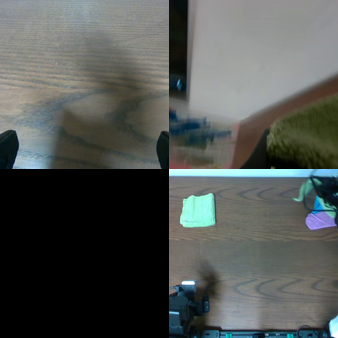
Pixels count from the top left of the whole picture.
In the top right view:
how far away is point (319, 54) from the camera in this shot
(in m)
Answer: It's 0.343 m away.
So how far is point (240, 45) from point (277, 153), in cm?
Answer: approx 35.8 cm
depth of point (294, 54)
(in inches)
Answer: It's 14.4 in away.
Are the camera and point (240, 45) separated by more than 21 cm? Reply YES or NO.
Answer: YES
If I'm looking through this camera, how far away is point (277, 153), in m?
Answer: 0.062 m or so.
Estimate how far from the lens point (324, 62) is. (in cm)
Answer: That's 36.1 cm.
